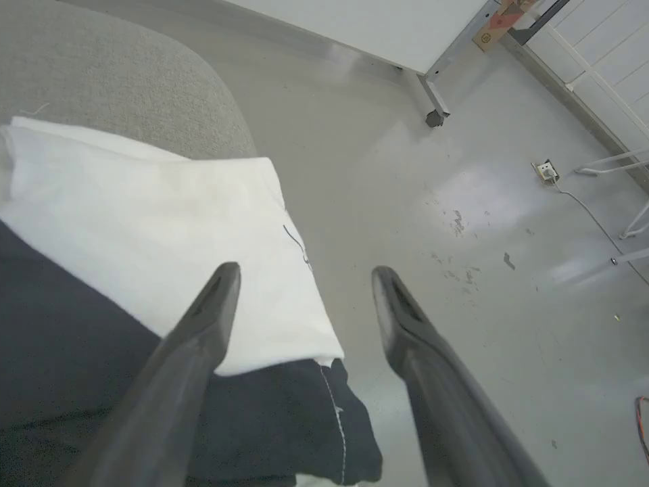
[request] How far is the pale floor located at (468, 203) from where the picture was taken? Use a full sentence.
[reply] The photo places the pale floor located at (468, 203) at a depth of 111.5 cm.
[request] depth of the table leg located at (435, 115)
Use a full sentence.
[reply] The range from the camera to the table leg located at (435, 115) is 118.1 cm.
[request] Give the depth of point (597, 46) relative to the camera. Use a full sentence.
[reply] From where the picture was taken, point (597, 46) is about 241.8 cm away.
